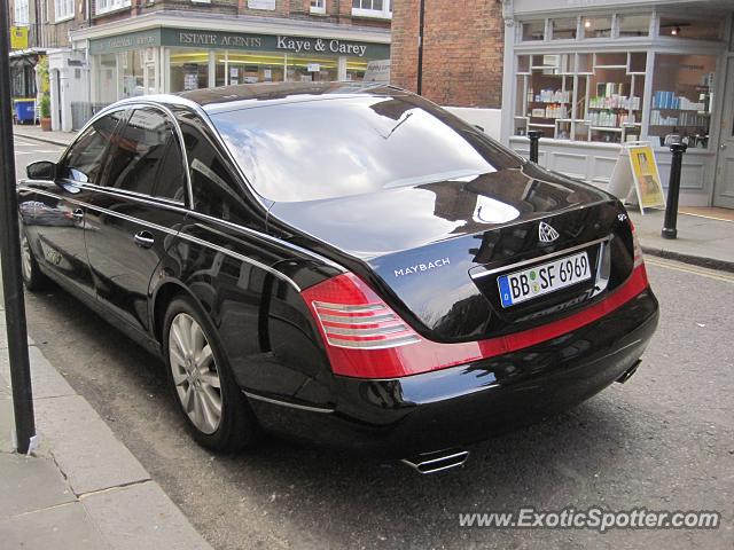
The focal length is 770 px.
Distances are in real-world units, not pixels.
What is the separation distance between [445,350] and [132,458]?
5.28ft

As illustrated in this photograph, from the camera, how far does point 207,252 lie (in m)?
3.45

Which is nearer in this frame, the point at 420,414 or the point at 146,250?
the point at 420,414

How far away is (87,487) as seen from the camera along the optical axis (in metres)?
3.21

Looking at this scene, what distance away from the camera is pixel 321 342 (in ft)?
9.34

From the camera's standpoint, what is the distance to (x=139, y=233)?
4.08 m

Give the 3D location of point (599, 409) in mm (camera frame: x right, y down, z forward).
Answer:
(1229, 713, 4062)

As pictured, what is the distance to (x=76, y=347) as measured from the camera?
525 centimetres

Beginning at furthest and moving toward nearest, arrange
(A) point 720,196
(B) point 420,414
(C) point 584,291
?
(A) point 720,196
(C) point 584,291
(B) point 420,414

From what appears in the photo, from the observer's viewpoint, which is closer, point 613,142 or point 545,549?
point 545,549

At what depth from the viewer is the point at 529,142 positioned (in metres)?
14.2

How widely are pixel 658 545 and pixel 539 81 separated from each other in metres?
12.3

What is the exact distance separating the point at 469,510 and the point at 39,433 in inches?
81.2

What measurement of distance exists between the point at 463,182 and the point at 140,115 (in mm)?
2085

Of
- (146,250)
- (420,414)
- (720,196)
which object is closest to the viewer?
(420,414)

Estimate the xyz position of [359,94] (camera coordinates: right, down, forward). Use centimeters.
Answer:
(-4, -101, 428)

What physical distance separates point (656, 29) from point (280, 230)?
10531mm

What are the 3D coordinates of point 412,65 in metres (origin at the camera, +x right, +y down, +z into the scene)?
(1.00, -4.63, 16.97)

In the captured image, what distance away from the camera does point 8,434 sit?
3607mm

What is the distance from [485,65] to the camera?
1516cm

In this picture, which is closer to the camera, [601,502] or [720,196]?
[601,502]

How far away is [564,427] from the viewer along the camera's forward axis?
3.84 metres

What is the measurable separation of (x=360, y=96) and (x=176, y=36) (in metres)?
24.8
